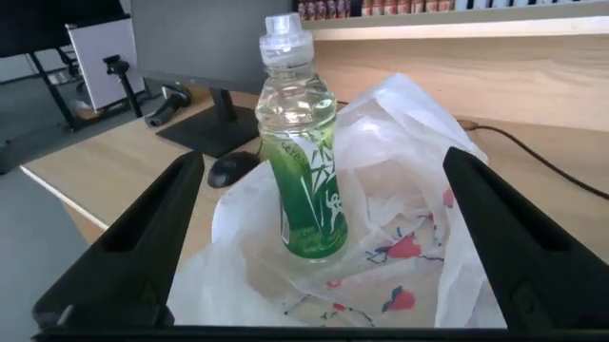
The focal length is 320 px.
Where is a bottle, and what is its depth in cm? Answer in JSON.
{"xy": [297, 103], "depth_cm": 21.8}
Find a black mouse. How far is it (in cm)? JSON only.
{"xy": [238, 162], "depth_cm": 47.7}
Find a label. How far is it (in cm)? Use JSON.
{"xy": [299, 152], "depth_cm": 23.3}
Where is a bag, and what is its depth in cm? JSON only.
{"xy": [404, 276], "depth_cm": 28.4}
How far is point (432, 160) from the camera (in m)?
0.347
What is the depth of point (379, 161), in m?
0.404
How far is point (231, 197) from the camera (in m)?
0.289
